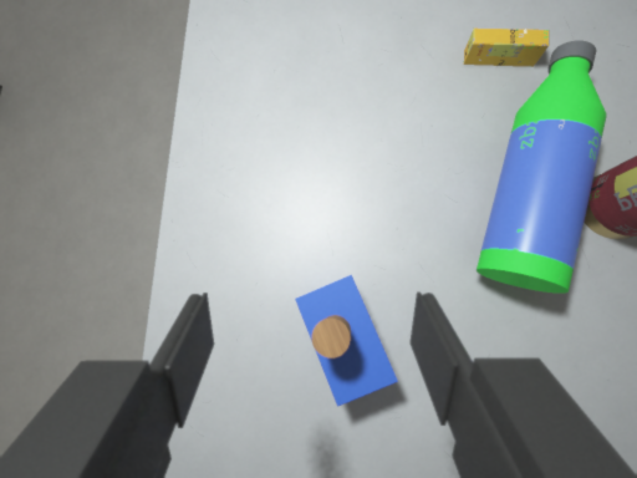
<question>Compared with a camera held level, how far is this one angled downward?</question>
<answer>78 degrees</answer>
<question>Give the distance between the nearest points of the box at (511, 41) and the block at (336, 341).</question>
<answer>9 inches</answer>
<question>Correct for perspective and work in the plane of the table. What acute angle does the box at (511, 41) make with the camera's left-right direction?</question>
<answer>7 degrees</answer>
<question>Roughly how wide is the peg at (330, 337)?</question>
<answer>1 inch</answer>
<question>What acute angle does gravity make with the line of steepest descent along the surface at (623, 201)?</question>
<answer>0 degrees</answer>
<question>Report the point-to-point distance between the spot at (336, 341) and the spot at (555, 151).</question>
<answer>8 inches</answer>
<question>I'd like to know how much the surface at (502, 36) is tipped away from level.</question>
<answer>1 degree</answer>
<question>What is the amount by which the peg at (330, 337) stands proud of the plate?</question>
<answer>2 inches</answer>
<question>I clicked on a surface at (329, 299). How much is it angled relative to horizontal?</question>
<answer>0 degrees</answer>
